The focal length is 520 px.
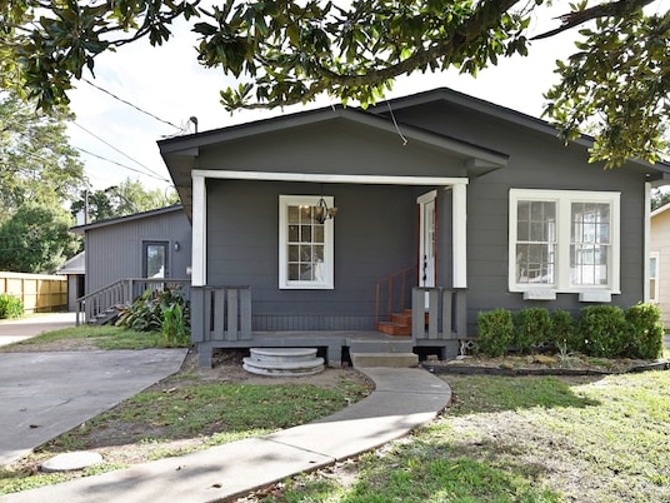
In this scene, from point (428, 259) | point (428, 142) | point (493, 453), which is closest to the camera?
point (493, 453)

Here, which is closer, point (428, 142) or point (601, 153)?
point (601, 153)

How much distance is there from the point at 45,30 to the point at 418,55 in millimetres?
2659

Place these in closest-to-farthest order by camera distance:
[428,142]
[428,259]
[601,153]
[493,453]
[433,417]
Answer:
[493,453]
[433,417]
[601,153]
[428,142]
[428,259]

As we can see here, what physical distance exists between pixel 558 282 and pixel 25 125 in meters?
28.5

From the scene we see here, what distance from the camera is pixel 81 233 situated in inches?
719

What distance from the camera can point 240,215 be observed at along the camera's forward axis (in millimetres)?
8653

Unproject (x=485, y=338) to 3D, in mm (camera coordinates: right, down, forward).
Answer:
(2181, 1259, 7490)

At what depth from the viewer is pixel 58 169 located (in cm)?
2991

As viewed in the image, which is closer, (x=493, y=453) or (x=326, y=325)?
(x=493, y=453)

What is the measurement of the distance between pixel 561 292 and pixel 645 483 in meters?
5.23

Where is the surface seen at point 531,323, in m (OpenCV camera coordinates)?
(2.90, 1.06, 7.60)

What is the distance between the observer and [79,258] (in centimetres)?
2582

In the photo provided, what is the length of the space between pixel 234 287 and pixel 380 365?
7.48 ft

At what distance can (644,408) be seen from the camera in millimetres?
5066

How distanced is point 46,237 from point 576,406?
28541mm

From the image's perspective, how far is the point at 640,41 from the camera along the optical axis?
492cm

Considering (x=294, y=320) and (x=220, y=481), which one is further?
(x=294, y=320)

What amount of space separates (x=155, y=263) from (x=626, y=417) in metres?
15.1

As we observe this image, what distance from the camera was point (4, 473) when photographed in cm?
349

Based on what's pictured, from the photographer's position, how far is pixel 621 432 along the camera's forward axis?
4271 mm

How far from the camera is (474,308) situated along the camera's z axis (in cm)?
801

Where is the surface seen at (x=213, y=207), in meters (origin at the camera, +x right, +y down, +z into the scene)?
(-1.96, -0.71, 8.56)
